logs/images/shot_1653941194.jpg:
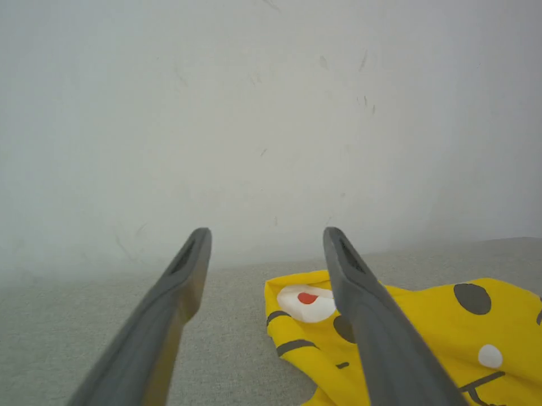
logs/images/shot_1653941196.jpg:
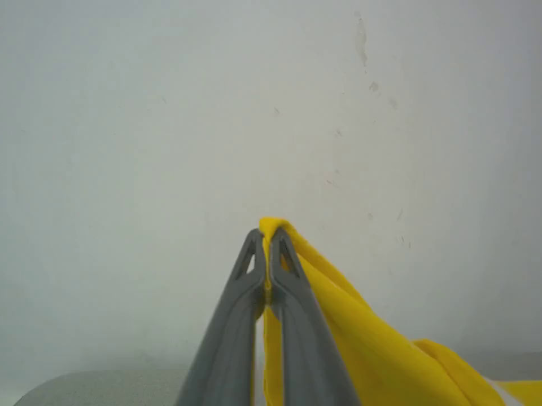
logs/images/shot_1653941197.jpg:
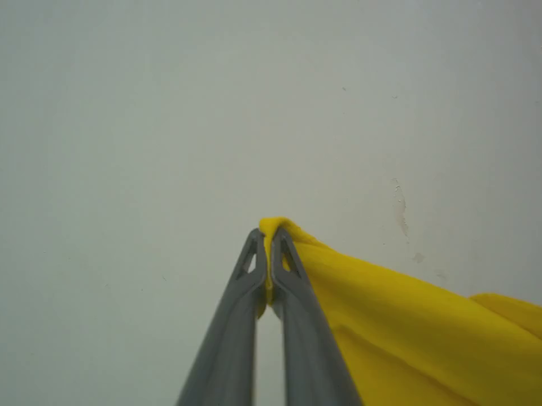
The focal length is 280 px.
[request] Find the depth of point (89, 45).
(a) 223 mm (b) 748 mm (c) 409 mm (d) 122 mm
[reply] c
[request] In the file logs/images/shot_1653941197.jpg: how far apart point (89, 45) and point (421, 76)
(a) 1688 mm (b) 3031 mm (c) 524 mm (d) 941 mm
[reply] c
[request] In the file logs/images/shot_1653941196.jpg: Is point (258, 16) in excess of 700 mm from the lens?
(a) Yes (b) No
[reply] b
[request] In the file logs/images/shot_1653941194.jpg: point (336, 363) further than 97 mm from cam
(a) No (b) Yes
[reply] b
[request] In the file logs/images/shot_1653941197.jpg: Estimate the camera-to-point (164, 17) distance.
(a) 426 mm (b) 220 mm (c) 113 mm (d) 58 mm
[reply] a
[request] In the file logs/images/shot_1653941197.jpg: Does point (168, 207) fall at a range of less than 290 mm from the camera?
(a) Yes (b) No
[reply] b
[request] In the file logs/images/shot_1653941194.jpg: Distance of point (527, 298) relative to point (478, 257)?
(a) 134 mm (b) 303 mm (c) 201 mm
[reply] c
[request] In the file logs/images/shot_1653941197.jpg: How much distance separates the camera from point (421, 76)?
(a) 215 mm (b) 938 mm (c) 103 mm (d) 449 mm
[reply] d
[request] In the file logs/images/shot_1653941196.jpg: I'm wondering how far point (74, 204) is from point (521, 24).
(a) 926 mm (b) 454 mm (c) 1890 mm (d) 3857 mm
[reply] a
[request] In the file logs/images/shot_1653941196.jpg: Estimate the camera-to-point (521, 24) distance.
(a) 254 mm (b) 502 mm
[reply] b
